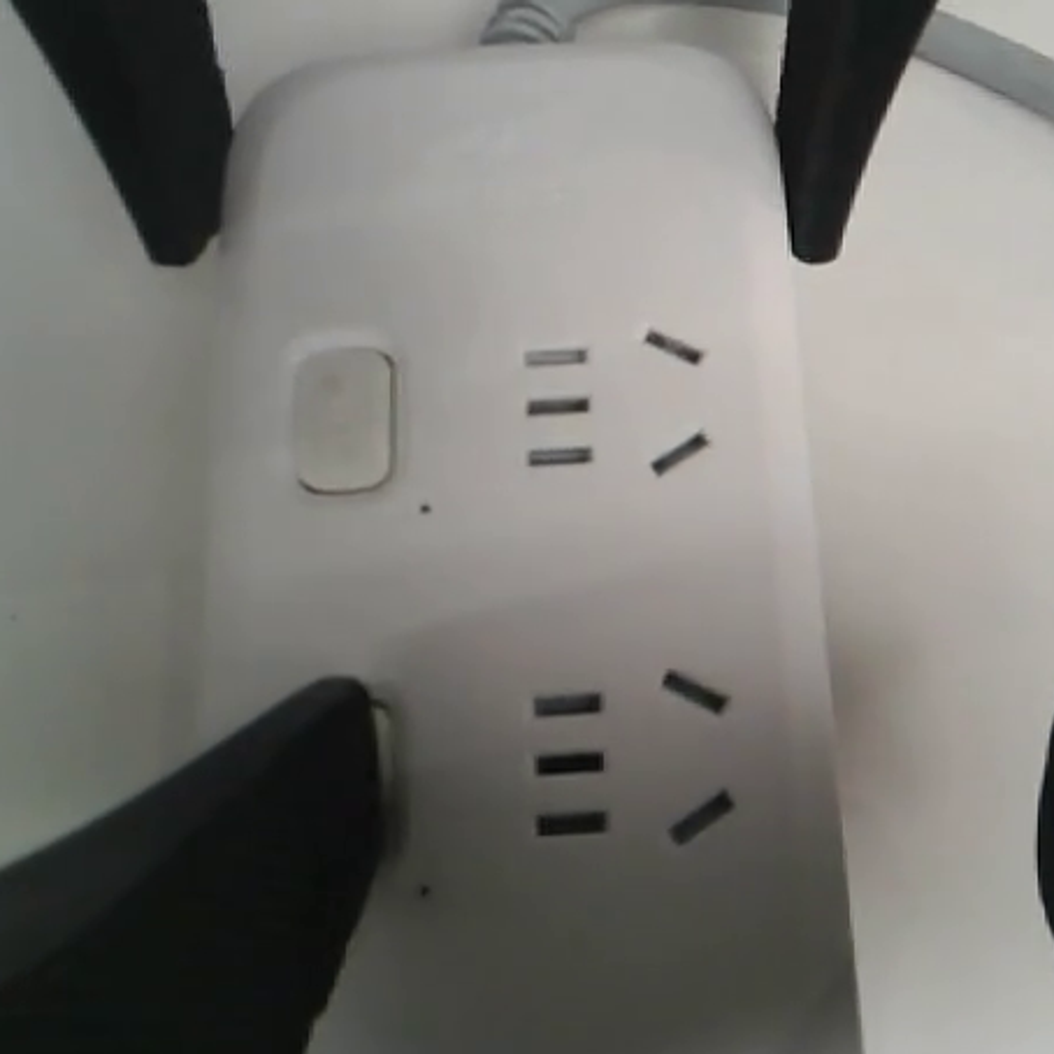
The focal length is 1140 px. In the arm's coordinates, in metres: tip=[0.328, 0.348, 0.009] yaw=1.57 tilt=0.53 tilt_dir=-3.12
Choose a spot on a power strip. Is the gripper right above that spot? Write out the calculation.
Power strip: pixel (509, 497)
Where the gripper would land: (711, 828)
Gap right in the picture ≈ -0.022 m
Gap up in the picture ≈ 0.034 m
Picture right, in the arm's axes = (cos(yaw), sin(yaw)) = (cos(1.57), sin(1.57)) = (0.001, 1.000)
Picture up, in the arm's axes = (-sin(yaw), cos(yaw)) = (-1.000, 0.001)
Move = gap right × picture right + gap up × picture up = -0.022 × (0.001, 1.000) + 0.034 × (-1.000, 0.001) = (-0.034, -0.022) m
New position = tip + move = (0.328, 0.348) + (-0.034, -0.022) = (0.294, 0.326) m
Length of the move = √((-0.034)² + (-0.022)²) = 0.040 m
Lined up (within 0.02 m)? 0.040 ≥ 0.02, so no
